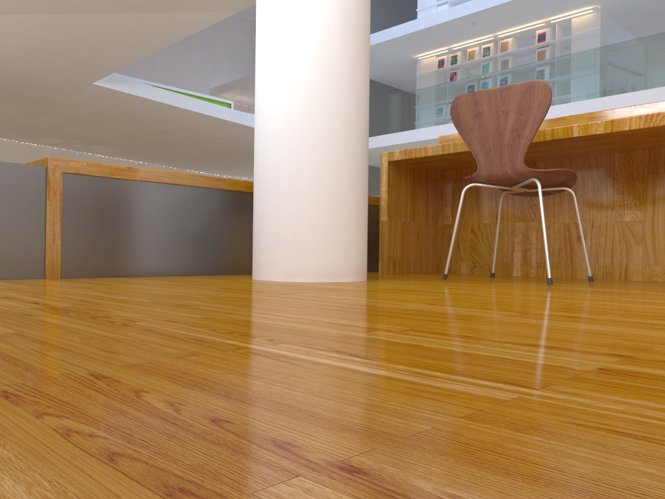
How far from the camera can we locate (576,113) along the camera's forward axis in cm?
842

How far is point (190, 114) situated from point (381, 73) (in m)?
5.07

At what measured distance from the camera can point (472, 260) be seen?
300 cm

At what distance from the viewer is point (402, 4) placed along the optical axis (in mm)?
14238

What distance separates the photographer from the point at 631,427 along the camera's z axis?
13.3 inches

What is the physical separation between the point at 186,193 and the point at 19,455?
210 centimetres

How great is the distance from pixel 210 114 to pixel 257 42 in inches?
313

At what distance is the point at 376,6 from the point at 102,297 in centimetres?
1371

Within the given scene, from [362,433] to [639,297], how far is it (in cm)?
132

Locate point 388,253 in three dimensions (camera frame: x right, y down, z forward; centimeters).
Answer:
(28, 2, 283)

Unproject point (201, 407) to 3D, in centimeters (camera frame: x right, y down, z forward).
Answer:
(-8, 10, 37)

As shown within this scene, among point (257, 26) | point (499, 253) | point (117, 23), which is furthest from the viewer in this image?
point (117, 23)

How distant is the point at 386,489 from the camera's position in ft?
0.80

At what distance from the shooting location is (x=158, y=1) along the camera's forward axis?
5988 millimetres

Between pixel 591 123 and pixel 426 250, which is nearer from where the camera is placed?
pixel 591 123

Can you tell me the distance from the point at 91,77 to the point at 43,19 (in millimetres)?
1878

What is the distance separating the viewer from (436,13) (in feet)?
33.3

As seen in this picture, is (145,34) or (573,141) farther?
(145,34)

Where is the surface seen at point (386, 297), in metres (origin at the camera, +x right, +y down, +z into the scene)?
(0.12, 0.11, 1.32)

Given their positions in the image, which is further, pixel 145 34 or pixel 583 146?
pixel 145 34

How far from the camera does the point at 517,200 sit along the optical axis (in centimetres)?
283

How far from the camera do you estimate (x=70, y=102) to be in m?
9.29

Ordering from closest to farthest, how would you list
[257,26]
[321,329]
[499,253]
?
[321,329] < [257,26] < [499,253]
